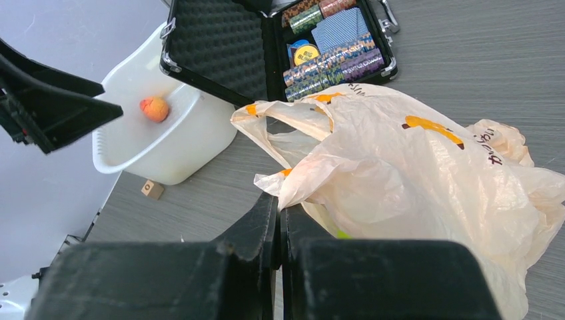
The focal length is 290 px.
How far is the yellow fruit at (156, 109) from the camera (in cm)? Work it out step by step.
Real size ≈ 6.4 cm
Opposite edges: (146, 99), (165, 118)
Size in pixels = √((165 − 146)² + (118 − 99)²) = 27 px
Distance = focal length × real size ÷ size in pixels = 290 × 6.4 ÷ 27 = 68.7 cm
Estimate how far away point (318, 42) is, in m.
0.56
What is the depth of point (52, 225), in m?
0.72
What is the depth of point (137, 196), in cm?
68.1
